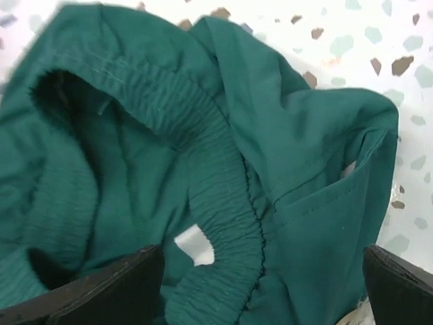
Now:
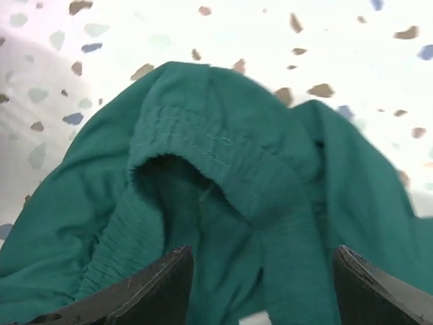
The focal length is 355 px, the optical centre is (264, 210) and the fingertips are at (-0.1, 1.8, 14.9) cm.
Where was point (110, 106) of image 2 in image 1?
[22, 63]
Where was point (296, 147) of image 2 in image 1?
[193, 61]
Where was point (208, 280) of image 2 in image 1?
[143, 208]
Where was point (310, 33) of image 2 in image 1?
out of view
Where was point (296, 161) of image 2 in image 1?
[194, 74]
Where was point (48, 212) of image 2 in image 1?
out of view
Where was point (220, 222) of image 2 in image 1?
[146, 152]
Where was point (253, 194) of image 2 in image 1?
[158, 108]
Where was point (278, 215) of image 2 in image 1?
[195, 134]
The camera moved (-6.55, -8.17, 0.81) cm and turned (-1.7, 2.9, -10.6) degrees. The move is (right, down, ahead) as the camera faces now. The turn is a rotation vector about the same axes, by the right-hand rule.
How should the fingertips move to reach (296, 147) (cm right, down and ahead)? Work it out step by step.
In image 1: (193, 61)
Lens distortion: small
With the camera's turn undone = (193, 61) rotated by (1.7, -2.9, 10.6) degrees = (204, 34)
Parallax in y = 34 − 147 = -113 px
Pixels from centre = 34 − 210 = -176 px
Depth = (focal length × move down − pixels from centre × move ahead) / parallax = (355 × (-8.17) − (-176) × 0.81) / (-113) = (-2900.35 − (-142.56)) / (-113) = -2757.79 / (-113) = 24.4 cm
Right of the camera = (x − centre x) × depth / focal length = (296 − 264) × 24.4 / 355 = 2.2 cm
Down from the camera = (y − centre y) × depth / focal length = (147 − 210) × 24.4 / 355 = -4.3 cm
Offset = (right, down, depth) − fingertips = (2.2, -4.3, 24.4) − (-0.1, 1.8, 14.9) = (2.3, -6.1, 9.5) cm
Between the fingers? no
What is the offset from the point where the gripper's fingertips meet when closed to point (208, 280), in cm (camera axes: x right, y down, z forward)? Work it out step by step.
In image 1: (143, 208)
Lens distortion: small
With the camera's turn undone = (143, 208) rotated by (1.7, -2.9, 10.6) degrees = (126, 173)
Parallax in y = 173 − 280 = -107 px
Pixels from centre = 173 − 210 = -37 px
Depth = (focal length × move down − pixels from centre × move ahead) / parallax = (355 × (-8.17) − (-37) × 0.81) / (-107) = (-2900.35 − (-29.97)) / (-107) = -2870.38 / (-107) = 26.8 cm
Right of the camera = (x − centre x) × depth / focal length = (208 − 264) × 26.8 / 355 = -4.2 cm
Down from the camera = (y − centre y) × depth / focal length = (280 − 210) × 26.8 / 355 = 5.3 cm
Offset = (right, down, depth) − fingertips = (-4.2, 5.3, 26.8) − (-0.1, 1.8, 14.9) = (-4.1, 3.5, 11.9) cm
Between the fingers? no
